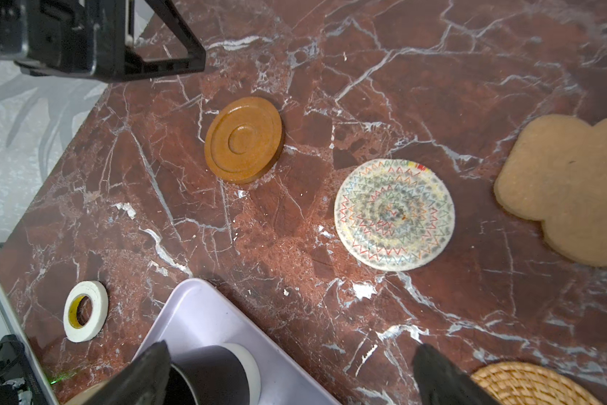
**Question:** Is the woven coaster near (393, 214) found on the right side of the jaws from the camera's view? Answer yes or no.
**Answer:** yes

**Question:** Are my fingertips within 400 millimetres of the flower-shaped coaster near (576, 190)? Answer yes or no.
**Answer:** yes

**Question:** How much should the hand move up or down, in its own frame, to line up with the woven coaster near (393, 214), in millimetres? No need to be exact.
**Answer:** down 20 millimetres

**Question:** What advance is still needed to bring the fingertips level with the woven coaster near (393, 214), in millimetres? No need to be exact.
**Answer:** 148 millimetres

